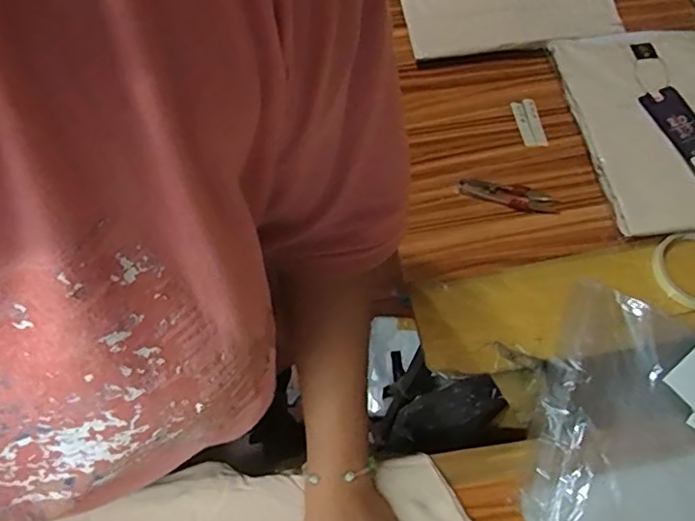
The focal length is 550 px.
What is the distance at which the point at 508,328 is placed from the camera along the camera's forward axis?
20.41 inches

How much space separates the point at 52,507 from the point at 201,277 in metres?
0.134

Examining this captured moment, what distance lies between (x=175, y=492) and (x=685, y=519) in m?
0.406

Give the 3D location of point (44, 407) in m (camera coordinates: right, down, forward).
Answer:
(-0.113, 0.055, 0.203)

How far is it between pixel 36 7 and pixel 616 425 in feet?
1.622

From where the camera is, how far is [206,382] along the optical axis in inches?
9.18

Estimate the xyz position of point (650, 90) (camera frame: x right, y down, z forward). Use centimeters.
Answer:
(32.8, -18.4, 61.3)

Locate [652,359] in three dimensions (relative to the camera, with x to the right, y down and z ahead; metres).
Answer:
(0.272, 0.089, 0.501)

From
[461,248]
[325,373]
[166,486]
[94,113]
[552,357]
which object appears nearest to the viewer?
[94,113]

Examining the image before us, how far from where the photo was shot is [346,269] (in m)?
0.381

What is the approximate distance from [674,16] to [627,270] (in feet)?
1.283

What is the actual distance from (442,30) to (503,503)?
0.528 meters

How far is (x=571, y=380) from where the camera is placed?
1.601 ft

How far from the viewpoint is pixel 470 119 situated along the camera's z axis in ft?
2.079

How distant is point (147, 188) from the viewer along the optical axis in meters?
0.173

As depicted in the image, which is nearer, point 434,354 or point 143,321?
point 143,321

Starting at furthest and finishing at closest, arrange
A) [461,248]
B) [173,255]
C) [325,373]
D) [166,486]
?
[461,248], [166,486], [325,373], [173,255]

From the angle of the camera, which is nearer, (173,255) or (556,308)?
(173,255)

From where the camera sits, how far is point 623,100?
2.006 feet

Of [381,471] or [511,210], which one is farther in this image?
[511,210]

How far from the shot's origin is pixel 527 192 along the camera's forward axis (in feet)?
1.901

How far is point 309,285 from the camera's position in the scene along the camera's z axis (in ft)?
1.259

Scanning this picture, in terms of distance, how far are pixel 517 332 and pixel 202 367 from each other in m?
0.363
